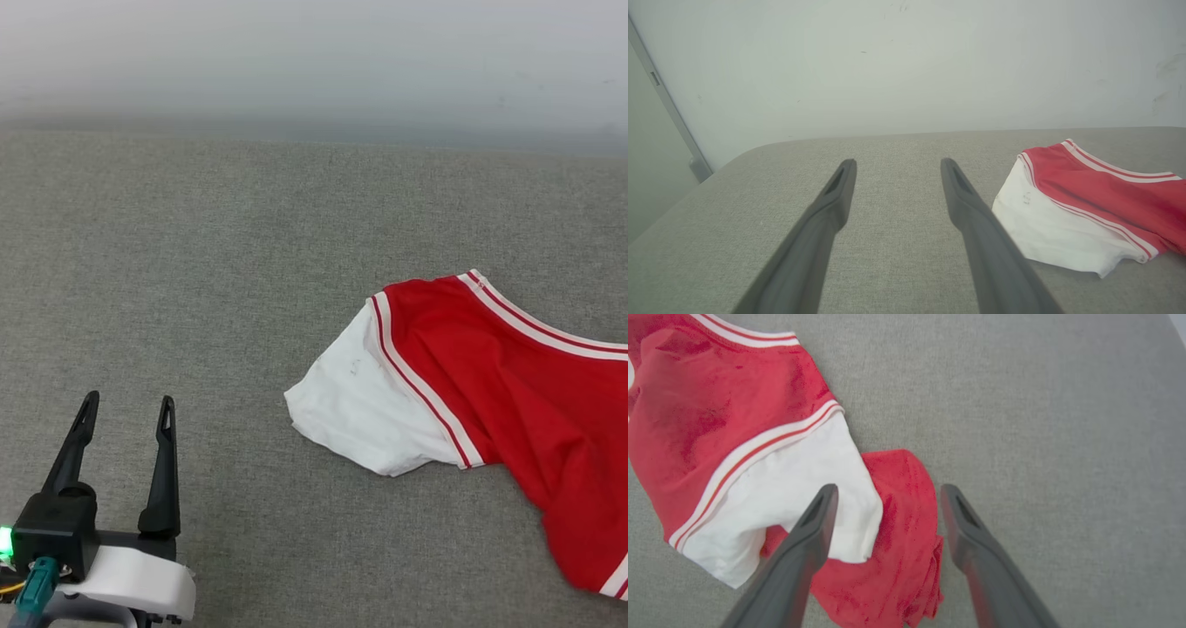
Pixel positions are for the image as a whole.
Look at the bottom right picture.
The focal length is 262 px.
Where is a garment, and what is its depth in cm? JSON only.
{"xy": [721, 420], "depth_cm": 20.5}
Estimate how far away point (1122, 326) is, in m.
0.25
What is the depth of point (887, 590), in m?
0.17
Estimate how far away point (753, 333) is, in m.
0.24
